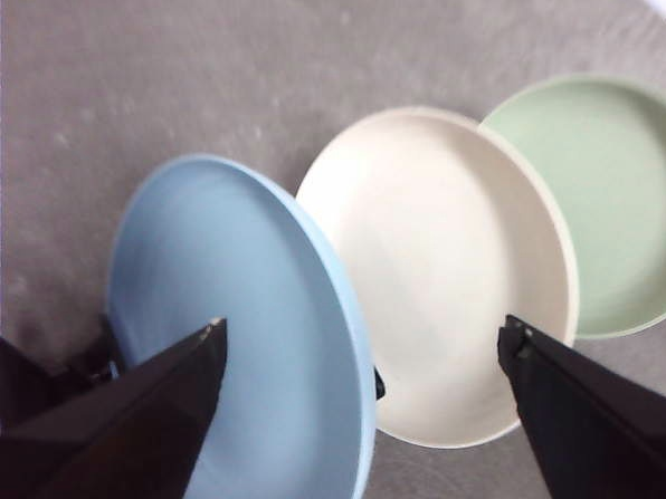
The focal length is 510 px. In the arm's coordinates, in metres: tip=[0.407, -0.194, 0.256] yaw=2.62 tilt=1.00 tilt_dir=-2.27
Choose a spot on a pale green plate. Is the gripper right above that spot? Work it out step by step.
Pale green plate: at (624, 163)
Spot straight below the gripper: (291, 448)
Offset right in the picture: about 0.236 m
Offset up in the picture: about 0.215 m
Picture right, in the arm's axes = (cos(yaw), sin(yaw)) = (cos(2.62), sin(2.62)) = (-0.867, 0.498)
Picture up, in the arm's axes = (-sin(yaw), cos(yaw)) = (-0.498, -0.867)
Move = offset right * picture right + offset up * picture up = 0.236 * (-0.867, 0.498) + 0.215 * (-0.498, -0.867) = (-0.312, -0.069) m
Goal = tip + move = (0.407, -0.194) + (-0.312, -0.069) = (0.095, -0.263) m
Length of the move = sqrt((-0.312)^2 + (-0.069)^2) = 0.320 m
Lined up (within 0.02 m)? 0.320 >= 0.02, so no
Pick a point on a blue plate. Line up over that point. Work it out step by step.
Blue plate: at (215, 242)
Spot straight below the gripper: (291, 448)
Offset right in the picture: about -0.050 m
Offset up in the picture: about 0.098 m
Picture right, in the arm's axes = (cos(yaw), sin(yaw)) = (cos(2.62), sin(2.62)) = (-0.867, 0.498)
Picture up, in the arm's axes = (-sin(yaw), cos(yaw)) = (-0.498, -0.867)
Move = offset right * picture right + offset up * picture up = -0.050 * (-0.867, 0.498) + 0.098 * (-0.498, -0.867) = (-0.005, -0.110) m
Goal = tip + move = (0.407, -0.194) + (-0.005, -0.110) = (0.402, -0.304) m
Length of the move = sqrt((-0.005)^2 + (-0.110)^2) = 0.110 m
Already lined up (within 0.02 m)? 0.110 >= 0.02, so no
